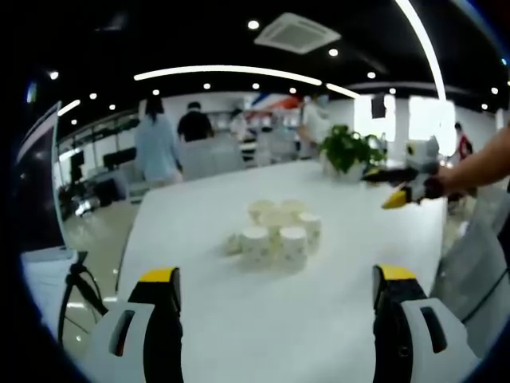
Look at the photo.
the paper cup at (253, 237) physical width - 5.3 cm
the paper cup at (253, 237) max extent - 7.4 cm
foreground pick, the plant at (346, 148) vs the paper cup at (253, 237) - the paper cup
Euclidean the paper cup at (253, 237)–the plant at (346, 148) - 67.1 cm
